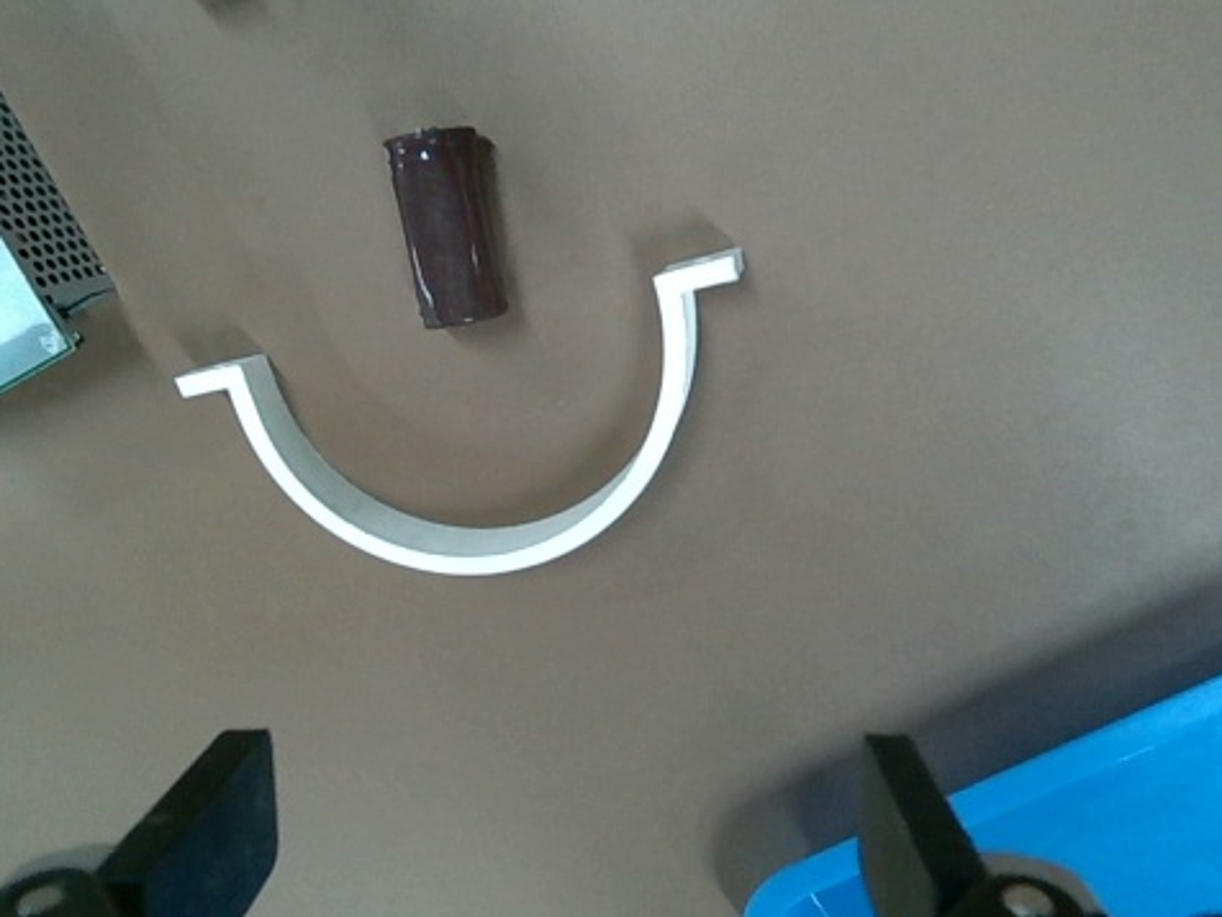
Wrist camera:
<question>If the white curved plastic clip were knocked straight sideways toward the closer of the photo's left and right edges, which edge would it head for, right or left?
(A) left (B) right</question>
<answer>A</answer>
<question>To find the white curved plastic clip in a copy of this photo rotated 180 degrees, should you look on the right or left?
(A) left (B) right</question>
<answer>B</answer>
